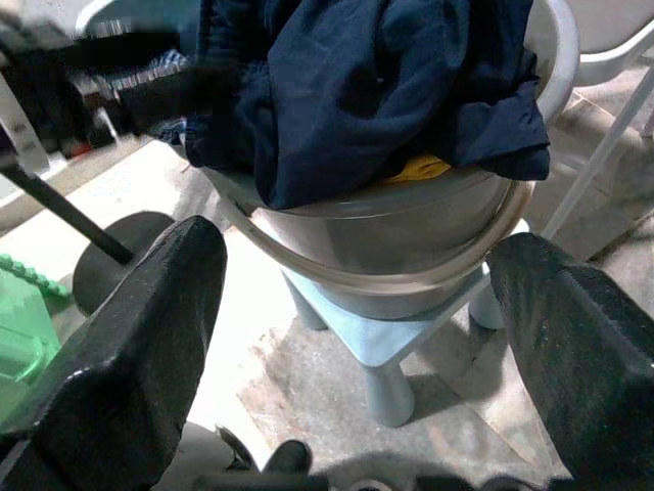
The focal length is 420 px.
Tell me how far into the scene pixel x=213, y=170 sits, measured from the camera. Answer in meters.
=> 0.282 m
Tell me how far into the scene pixel x=336, y=270 sits, measured from the camera. Answer in meters.
=> 0.339 m
Tell me how far into the scene pixel x=145, y=263 sits, measured from the camera. Answer in meters.
=> 0.080 m
Tell me how far into the scene pixel x=321, y=115 sits, measured from the camera. Answer in meters.
=> 0.205 m
Tell me how far into the scene pixel x=236, y=56 sits, measured from the camera. Answer in meters.
=> 0.246 m
